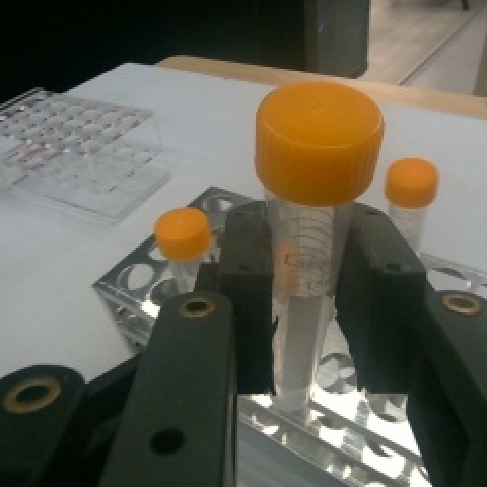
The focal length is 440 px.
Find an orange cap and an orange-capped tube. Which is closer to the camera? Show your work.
Orange cap: at (321, 126), depth ~ 6.0 cm
Orange-capped tube: at (183, 234), depth ~ 16.7 cm
Depths: 6.0 < 16.7
Answer: orange cap
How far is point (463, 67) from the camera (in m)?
2.35
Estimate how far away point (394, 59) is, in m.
2.51
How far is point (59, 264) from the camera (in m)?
0.36
